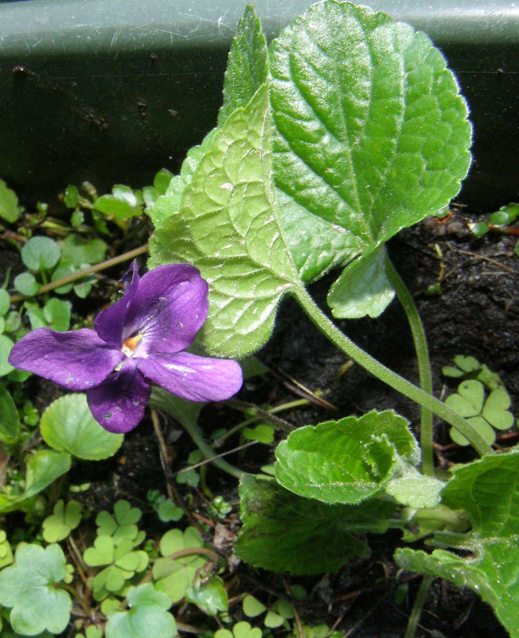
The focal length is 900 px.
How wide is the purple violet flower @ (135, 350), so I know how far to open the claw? 0.020 m
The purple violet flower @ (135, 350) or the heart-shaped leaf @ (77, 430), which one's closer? the purple violet flower
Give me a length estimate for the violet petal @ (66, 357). 0.011 m
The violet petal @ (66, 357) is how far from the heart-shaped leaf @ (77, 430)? 0.028 m
